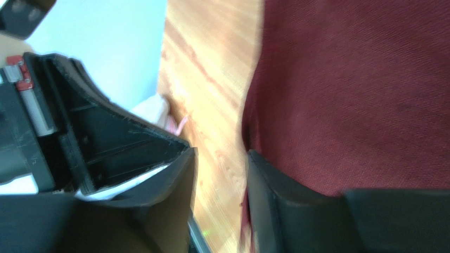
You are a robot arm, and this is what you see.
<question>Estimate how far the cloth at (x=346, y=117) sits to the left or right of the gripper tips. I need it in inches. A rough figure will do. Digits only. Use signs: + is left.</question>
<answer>-3</answer>
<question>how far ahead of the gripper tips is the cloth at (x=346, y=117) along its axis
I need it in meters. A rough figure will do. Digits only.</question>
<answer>0.02</answer>
